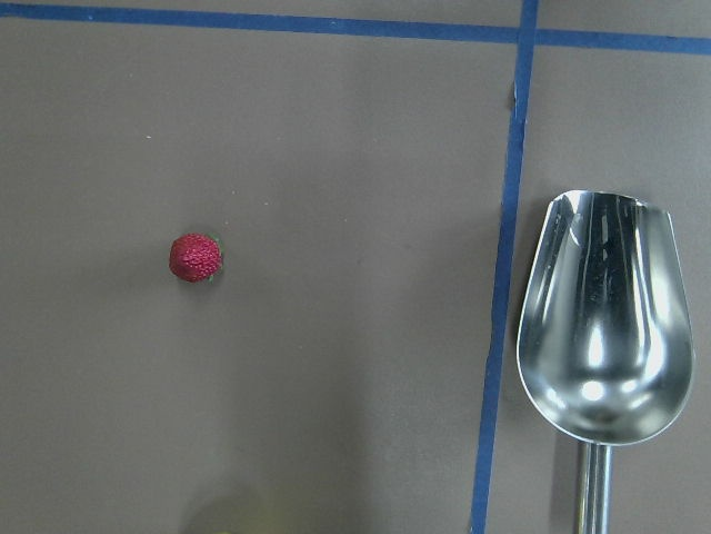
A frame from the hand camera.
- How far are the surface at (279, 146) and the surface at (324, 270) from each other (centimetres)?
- The distance is about 9 cm.
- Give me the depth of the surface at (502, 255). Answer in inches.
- Somewhere near 13 in.
